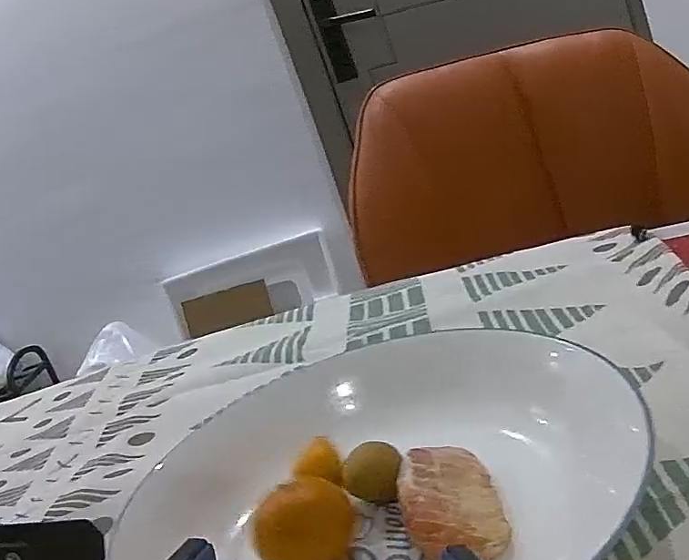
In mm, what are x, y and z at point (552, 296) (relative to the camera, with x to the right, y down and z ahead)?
(129, 8, 409)

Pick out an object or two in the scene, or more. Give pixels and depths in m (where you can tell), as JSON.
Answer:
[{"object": "white plate", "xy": [569, 384], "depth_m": 0.256}, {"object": "greenish fruit", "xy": [373, 471], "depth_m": 0.253}, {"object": "smaller orange fruit", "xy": [319, 462]}]

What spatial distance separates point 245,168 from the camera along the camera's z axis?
5.677 feet

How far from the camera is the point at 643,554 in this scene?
19.5 cm

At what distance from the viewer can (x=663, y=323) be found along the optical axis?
1.063 feet

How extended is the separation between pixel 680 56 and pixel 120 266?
155.2 centimetres

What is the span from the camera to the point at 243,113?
5.539 ft

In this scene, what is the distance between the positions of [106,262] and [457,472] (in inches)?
68.83

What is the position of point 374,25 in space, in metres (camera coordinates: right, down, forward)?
(0.076, -0.629, 1.593)

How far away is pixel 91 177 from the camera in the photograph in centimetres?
176.6

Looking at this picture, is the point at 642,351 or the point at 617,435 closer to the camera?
the point at 617,435

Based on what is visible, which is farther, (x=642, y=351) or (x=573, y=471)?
(x=642, y=351)

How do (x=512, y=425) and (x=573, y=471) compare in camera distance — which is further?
(x=512, y=425)

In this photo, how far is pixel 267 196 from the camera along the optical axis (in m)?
1.747

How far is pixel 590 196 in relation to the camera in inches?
29.57

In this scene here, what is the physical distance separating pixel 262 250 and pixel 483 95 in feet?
3.511

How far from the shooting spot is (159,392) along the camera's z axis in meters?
0.468

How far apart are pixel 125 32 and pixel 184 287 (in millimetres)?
711
